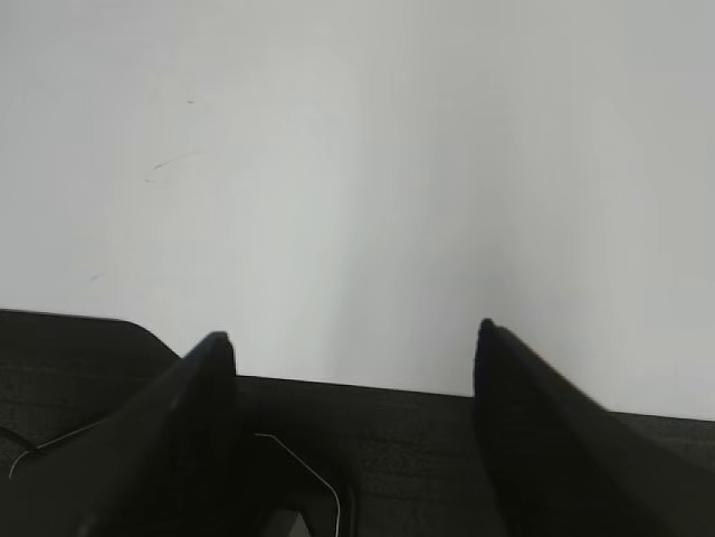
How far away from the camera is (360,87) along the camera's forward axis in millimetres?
356

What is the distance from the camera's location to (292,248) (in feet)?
1.09

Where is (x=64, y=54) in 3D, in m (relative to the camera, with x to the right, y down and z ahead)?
(-0.195, -0.128, 0.365)

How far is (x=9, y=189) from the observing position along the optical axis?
0.34 metres

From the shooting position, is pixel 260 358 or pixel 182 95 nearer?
pixel 260 358

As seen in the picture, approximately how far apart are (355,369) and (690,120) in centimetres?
25.9

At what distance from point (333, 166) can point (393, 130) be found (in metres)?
0.04

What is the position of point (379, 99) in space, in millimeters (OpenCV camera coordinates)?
(12, -96, 354)

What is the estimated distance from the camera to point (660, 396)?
308 mm

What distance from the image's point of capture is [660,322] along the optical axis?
12.50 inches

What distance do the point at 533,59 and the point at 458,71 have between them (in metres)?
0.05

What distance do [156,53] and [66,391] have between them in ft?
0.71

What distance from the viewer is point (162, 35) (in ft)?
1.20

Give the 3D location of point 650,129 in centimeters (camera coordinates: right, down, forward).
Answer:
(18.1, -7.4, 34.4)

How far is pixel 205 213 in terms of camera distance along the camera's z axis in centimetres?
33.9

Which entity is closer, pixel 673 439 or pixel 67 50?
pixel 673 439

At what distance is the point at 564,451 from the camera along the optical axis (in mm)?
82

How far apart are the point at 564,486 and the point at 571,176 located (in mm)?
287

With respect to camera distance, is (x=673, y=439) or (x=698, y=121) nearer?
(x=673, y=439)

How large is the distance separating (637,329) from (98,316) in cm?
31.4

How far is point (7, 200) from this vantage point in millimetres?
343
